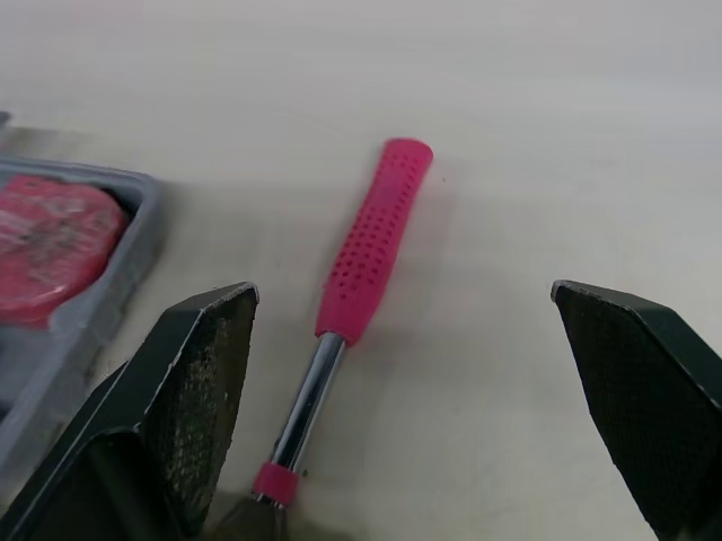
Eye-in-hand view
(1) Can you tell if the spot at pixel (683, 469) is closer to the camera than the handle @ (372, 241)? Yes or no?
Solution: yes
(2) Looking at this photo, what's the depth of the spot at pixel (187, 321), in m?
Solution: around 0.068 m
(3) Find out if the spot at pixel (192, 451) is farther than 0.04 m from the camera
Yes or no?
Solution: yes
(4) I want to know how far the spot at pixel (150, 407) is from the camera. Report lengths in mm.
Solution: around 56 mm
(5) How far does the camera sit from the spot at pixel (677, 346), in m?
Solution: around 0.064 m
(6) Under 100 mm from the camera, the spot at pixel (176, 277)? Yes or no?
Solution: no
